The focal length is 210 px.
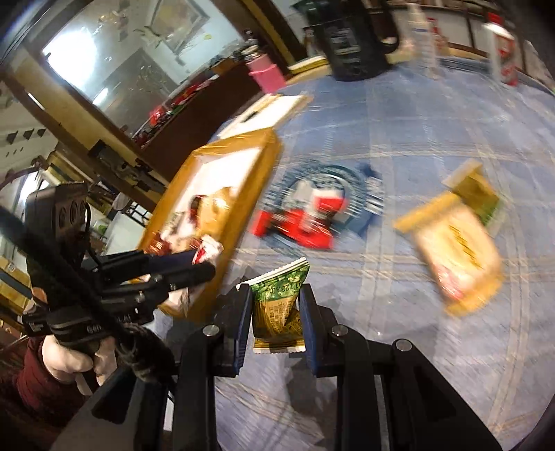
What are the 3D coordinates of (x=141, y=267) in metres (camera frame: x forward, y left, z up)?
(0.174, 0.127, -0.031)

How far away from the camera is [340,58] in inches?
12.60

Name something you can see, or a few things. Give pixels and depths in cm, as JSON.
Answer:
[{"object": "green packet", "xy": [278, 312], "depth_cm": 11.4}]

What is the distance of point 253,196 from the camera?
0.916 ft

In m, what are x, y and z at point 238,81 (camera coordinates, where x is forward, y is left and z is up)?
(1.153, 0.244, 1.034)

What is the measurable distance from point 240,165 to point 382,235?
0.896 feet

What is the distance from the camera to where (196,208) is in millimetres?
330

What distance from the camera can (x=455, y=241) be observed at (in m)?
0.125

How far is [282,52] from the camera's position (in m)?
1.200

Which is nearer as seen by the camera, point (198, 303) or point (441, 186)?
point (441, 186)

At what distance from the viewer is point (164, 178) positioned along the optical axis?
1.199m

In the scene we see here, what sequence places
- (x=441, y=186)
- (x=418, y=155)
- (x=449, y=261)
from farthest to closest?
(x=418, y=155) → (x=441, y=186) → (x=449, y=261)

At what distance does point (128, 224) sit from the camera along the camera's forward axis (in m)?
2.907

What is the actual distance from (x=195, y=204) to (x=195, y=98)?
3.703 feet

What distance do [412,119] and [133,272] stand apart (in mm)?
393

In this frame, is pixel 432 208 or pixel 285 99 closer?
pixel 432 208

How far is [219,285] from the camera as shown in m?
0.245

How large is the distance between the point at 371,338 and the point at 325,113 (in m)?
0.351
